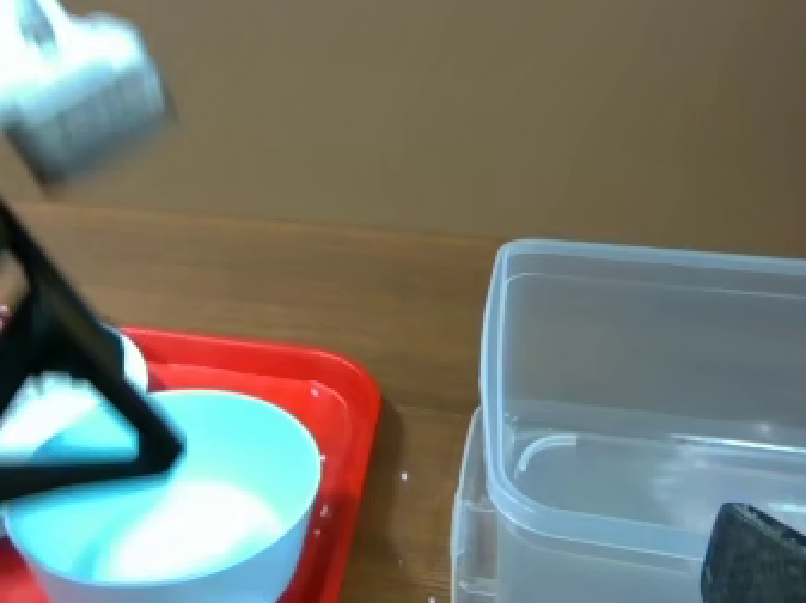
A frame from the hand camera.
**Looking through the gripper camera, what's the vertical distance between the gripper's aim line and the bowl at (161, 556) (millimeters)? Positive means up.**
-173

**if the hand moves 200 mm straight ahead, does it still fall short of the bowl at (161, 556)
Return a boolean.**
false

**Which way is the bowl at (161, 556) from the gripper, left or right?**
left

